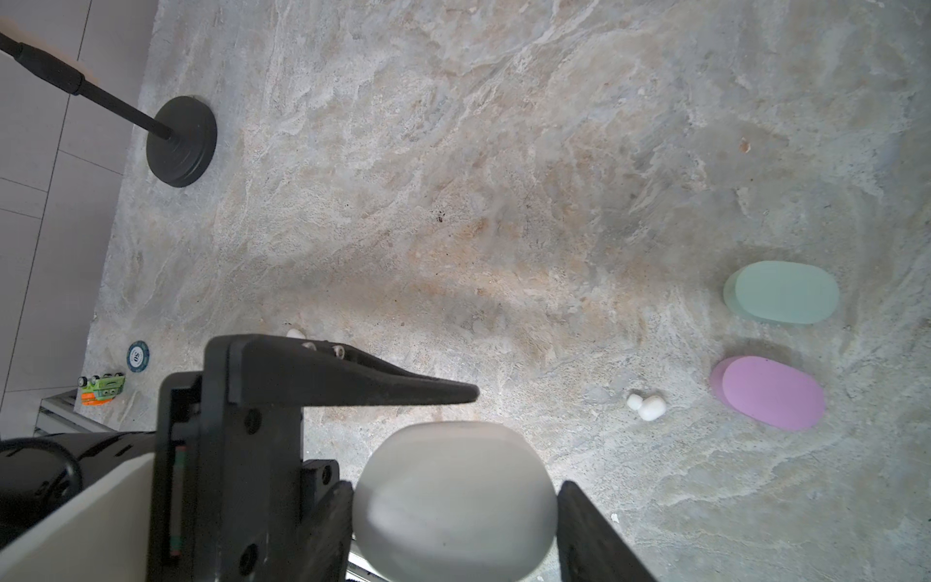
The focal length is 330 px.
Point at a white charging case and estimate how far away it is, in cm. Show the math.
Pixel: (454, 493)
Endpoints: (353, 501), (556, 501)
Size in pixels = 556 - 353 = 203 px
Actual size ≈ 5.1 cm
Depth = focal length · actual size / size in pixels = 330 · 5.1 / 203 = 8.3 cm
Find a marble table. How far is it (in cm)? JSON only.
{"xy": [503, 176], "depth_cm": 32.3}
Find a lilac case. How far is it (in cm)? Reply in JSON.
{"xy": [771, 394], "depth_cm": 22.8}
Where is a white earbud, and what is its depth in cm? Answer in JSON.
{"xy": [646, 405], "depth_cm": 26.3}
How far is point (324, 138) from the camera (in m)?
0.391
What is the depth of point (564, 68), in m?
0.314
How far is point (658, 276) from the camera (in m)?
0.277
